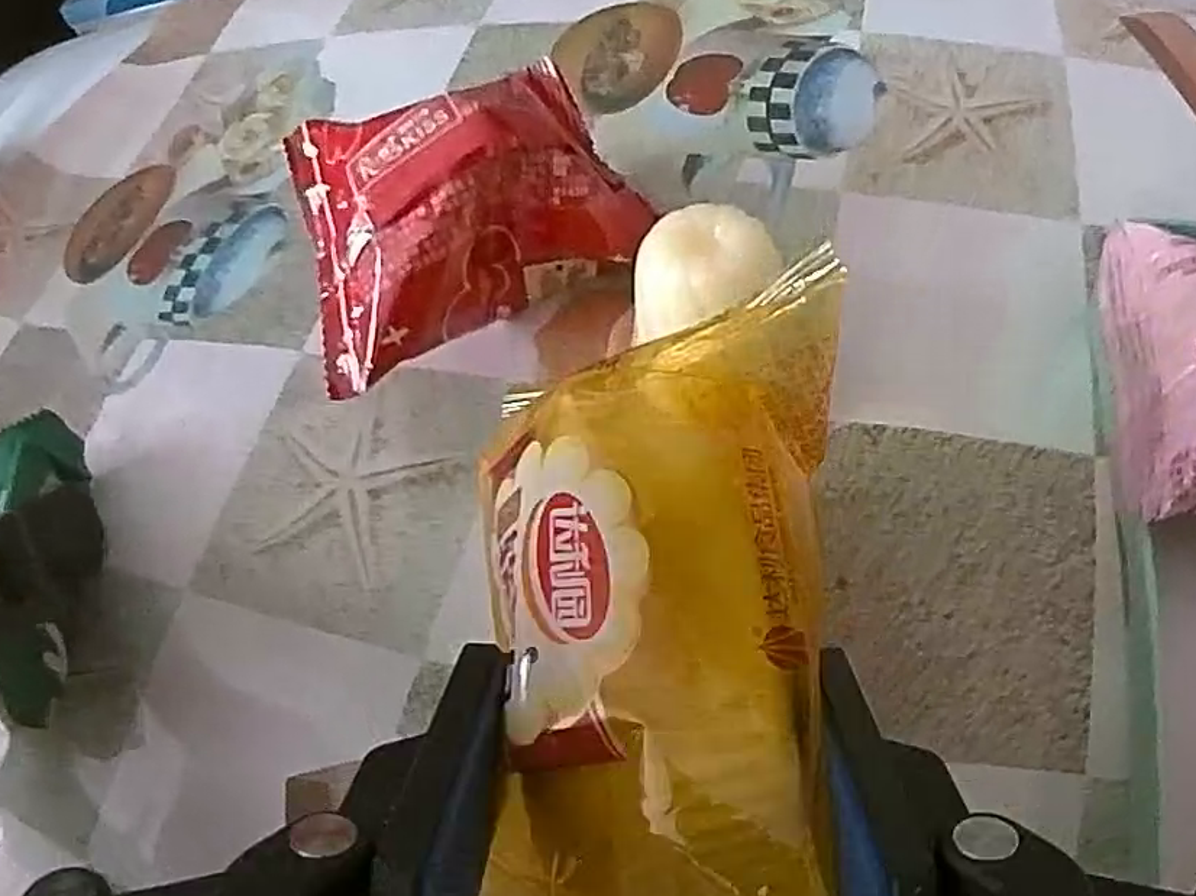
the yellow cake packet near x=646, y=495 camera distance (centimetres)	11.1
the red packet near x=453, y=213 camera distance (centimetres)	16.8
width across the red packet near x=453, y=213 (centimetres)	6.4
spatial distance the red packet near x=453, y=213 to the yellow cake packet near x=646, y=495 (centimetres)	8.5
